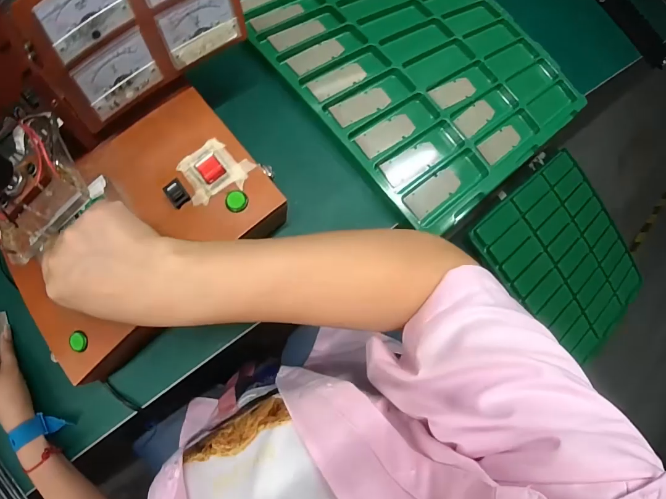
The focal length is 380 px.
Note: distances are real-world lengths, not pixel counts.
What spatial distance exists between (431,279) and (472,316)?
4.6cm

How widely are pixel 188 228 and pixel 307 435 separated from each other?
0.178 meters

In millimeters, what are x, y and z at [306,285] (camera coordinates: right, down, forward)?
(-16, 22, 229)

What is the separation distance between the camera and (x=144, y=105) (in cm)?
28.6

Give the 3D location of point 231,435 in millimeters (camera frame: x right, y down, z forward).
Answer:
(-73, 128, 235)

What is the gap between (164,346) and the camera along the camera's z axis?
324mm

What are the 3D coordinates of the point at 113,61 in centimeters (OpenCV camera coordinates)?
(-17.0, -14.6, 22.9)

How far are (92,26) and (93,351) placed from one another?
246 mm

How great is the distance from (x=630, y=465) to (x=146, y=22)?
1.304 feet

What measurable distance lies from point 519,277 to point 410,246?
0.519 metres

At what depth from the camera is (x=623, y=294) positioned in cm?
70.5

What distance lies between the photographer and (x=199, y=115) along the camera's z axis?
0.302 m

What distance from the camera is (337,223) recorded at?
375 mm

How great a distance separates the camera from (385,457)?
7.34 inches

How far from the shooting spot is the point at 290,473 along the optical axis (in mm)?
193

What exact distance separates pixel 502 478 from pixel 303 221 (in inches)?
11.52

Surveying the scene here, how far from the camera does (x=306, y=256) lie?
0.233m

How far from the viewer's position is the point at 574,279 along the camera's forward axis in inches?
27.29
